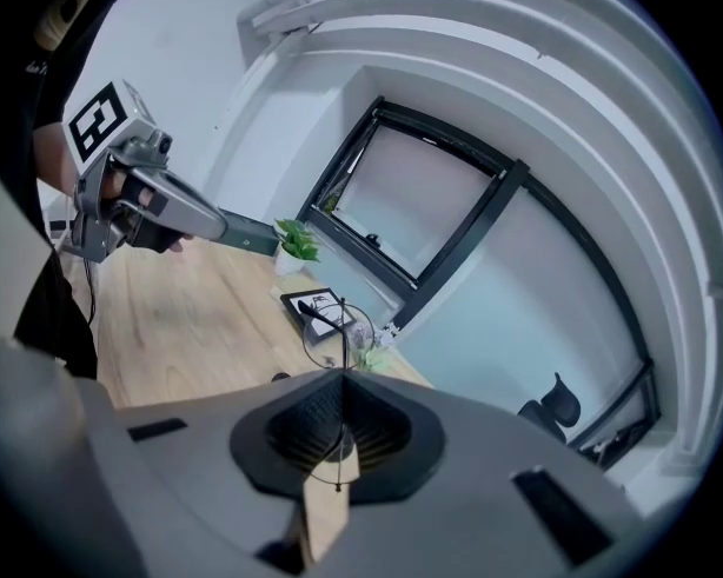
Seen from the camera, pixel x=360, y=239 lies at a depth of 108.4cm.
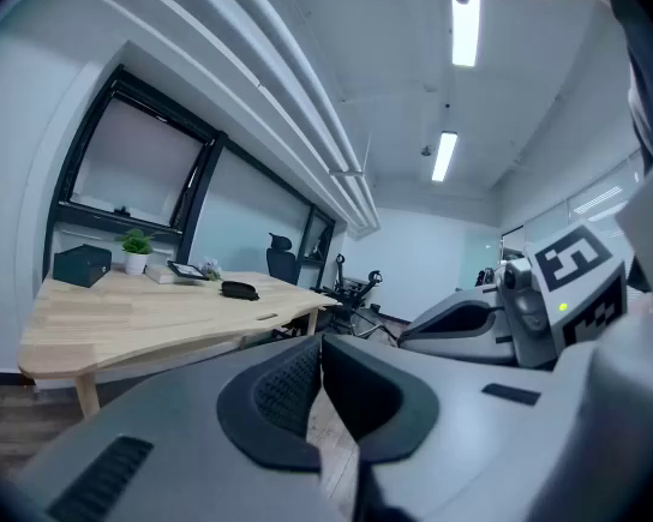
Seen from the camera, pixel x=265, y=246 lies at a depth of 210.9cm.
